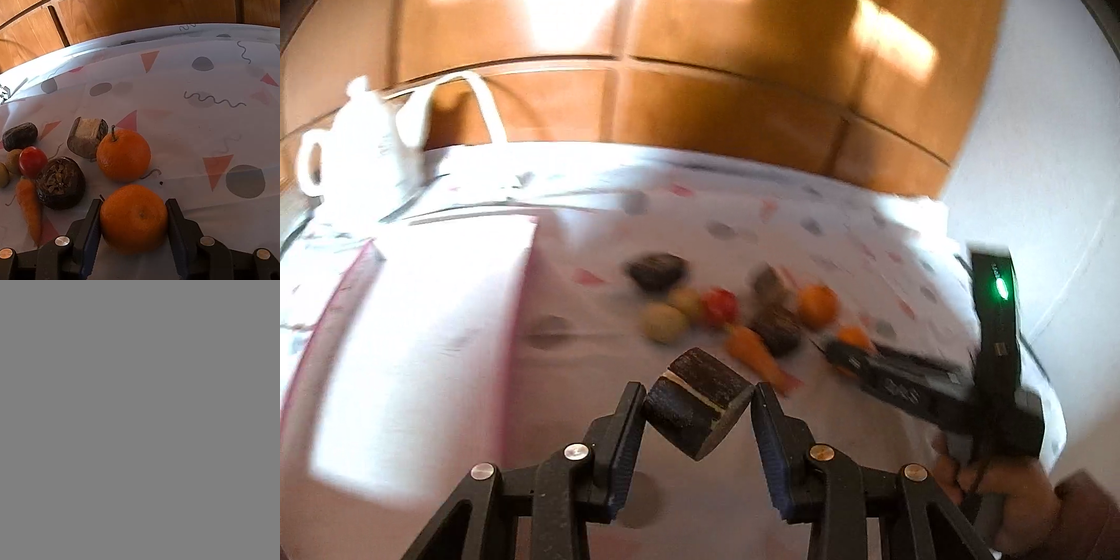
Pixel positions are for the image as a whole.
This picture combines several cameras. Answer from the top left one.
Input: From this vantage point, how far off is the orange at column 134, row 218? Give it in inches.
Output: It's roughly 3.7 inches from the lens.
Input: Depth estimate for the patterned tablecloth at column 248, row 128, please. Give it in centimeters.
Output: Estimated at 15.3 centimeters.
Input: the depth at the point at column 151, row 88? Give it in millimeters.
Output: 226 millimeters or so.
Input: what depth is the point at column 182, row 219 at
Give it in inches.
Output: It's 3.7 inches away.
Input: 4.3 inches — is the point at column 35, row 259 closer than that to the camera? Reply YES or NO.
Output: YES
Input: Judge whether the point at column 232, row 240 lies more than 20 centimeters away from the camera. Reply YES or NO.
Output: NO
